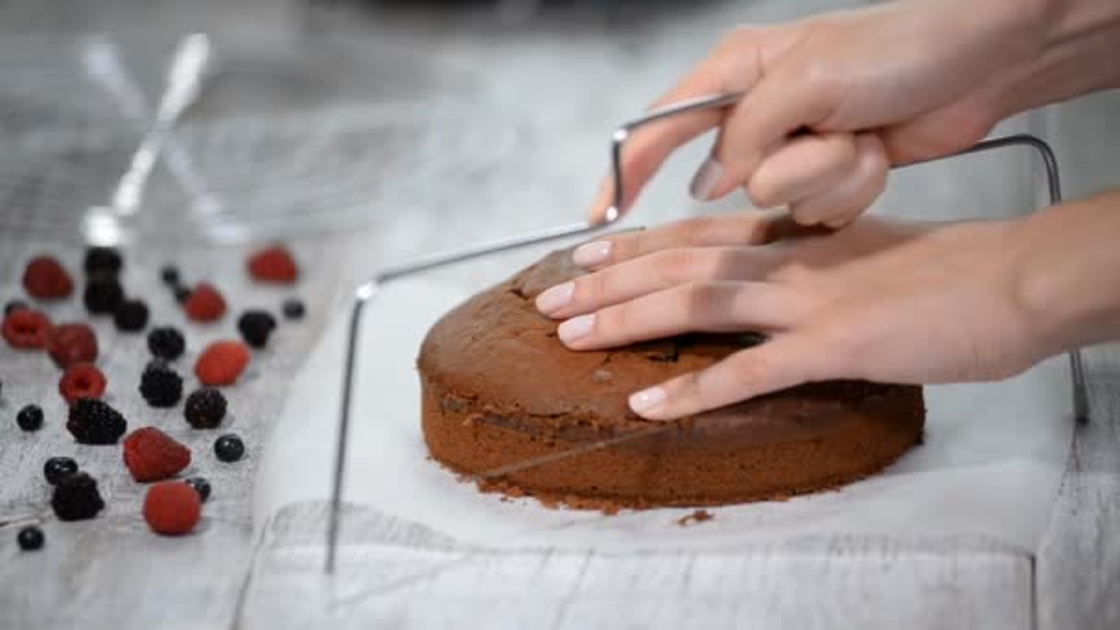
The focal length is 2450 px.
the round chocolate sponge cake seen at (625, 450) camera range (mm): 848
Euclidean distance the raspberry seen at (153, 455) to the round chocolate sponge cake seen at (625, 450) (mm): 179
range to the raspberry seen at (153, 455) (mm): 898
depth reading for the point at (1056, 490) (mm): 862
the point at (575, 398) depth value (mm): 849
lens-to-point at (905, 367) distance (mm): 833
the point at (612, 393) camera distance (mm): 848
